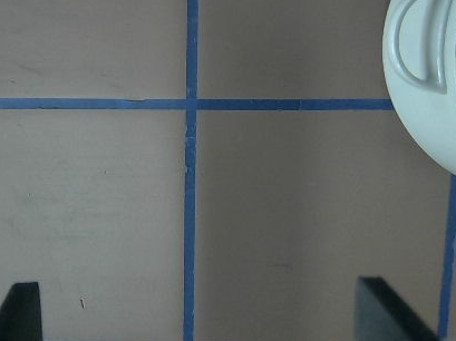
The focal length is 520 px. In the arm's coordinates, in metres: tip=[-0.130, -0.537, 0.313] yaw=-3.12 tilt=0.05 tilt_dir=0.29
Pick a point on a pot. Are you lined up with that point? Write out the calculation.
Pot: pixel (446, 20)
Going straight down, the gripper lands at: (184, 129)
Offset right in the picture: about 0.165 m
Offset up in the picture: about 0.090 m
Picture right, in the arm's axes = (cos(yaw), sin(yaw)) = (cos(-3.12), sin(-3.12)) = (-1.000, -0.022)
Picture up, in the arm's axes = (-sin(yaw), cos(yaw)) = (0.022, -1.000)
Move = offset right * picture right + offset up * picture up = 0.165 * (-1.000, -0.022) + 0.090 * (0.022, -1.000) = (-0.163, -0.094) m
New position = tip + move = (-0.130, -0.537) + (-0.163, -0.094) = (-0.293, -0.631) m
Distance to move = sqrt((-0.163)^2 + (-0.094)^2) = 0.188 m
Lined up (within 0.02 m)? 0.188 >= 0.02, so no
